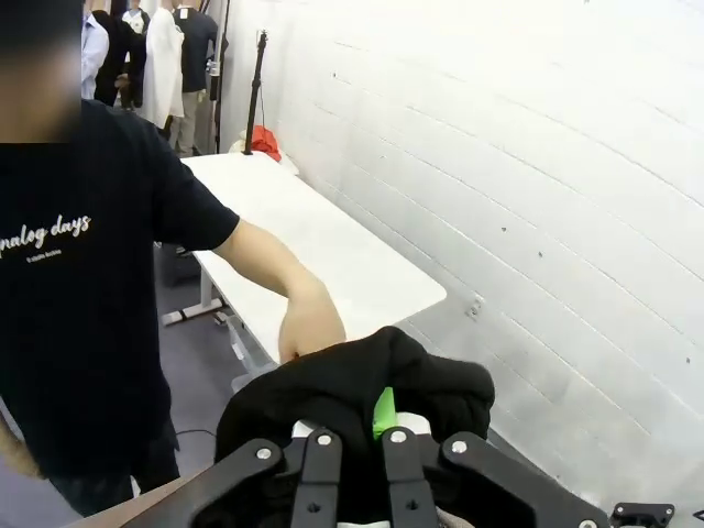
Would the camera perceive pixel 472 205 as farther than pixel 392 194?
No

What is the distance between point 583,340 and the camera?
4.322ft

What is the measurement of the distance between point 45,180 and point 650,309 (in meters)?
1.590

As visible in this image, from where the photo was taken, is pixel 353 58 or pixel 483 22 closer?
pixel 483 22

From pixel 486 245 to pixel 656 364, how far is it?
83.5 centimetres

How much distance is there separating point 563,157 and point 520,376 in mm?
927

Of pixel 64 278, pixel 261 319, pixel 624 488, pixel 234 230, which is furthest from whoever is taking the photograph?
pixel 624 488

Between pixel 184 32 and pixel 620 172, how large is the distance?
281.3cm

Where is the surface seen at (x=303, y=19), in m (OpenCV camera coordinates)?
(-0.285, -1.456, 2.028)

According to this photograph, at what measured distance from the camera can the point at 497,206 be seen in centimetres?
147.8

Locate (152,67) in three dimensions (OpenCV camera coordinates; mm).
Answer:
(-1250, -1245, 2065)

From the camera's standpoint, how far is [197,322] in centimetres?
200.7

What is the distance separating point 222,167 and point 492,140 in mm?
1095

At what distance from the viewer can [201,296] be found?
2.037 metres

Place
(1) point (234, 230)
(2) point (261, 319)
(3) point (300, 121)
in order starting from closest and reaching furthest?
(1) point (234, 230) < (2) point (261, 319) < (3) point (300, 121)

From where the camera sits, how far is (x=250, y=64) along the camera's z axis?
254.4cm

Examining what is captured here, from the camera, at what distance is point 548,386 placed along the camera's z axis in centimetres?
147.4

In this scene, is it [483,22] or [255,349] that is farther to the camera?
[255,349]

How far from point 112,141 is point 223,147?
2818mm

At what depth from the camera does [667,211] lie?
982 mm

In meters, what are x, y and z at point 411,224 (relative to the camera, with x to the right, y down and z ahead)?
(0.283, -0.191, 1.841)

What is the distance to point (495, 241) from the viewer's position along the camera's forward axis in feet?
5.003

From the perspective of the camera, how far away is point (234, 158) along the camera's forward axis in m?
1.666
